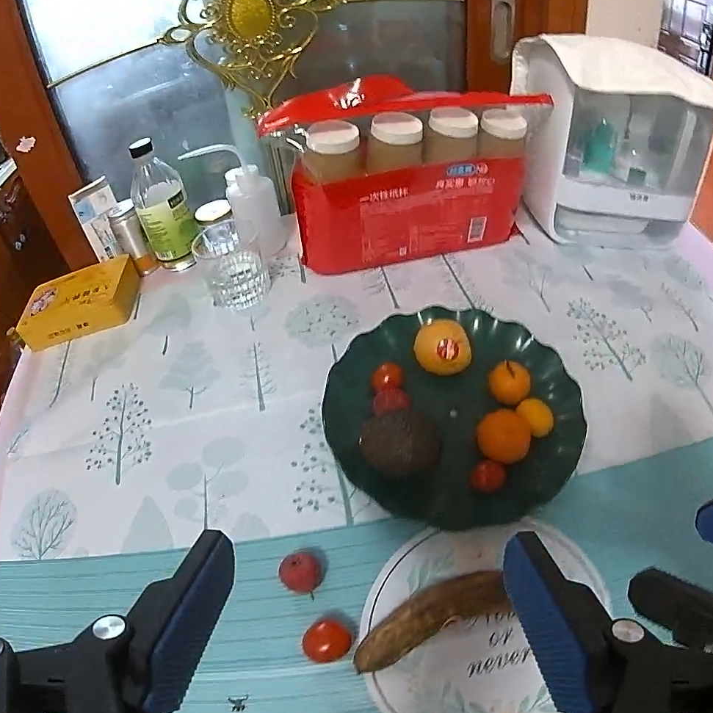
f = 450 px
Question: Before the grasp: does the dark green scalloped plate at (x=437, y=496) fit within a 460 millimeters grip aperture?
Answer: yes

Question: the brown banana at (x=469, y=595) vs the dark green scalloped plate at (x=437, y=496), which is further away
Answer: Between the brown banana at (x=469, y=595) and the dark green scalloped plate at (x=437, y=496), the object deeper in the scene is the dark green scalloped plate.

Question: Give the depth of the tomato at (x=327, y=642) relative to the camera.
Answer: The camera sees the tomato at (x=327, y=642) at a depth of 298 millimeters.

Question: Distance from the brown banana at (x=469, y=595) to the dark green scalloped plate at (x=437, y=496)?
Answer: As the crow flies, the dark green scalloped plate at (x=437, y=496) to the brown banana at (x=469, y=595) is 97 millimeters.

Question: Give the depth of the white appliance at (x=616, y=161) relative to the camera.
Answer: The camera is separated from the white appliance at (x=616, y=161) by 457 millimeters.

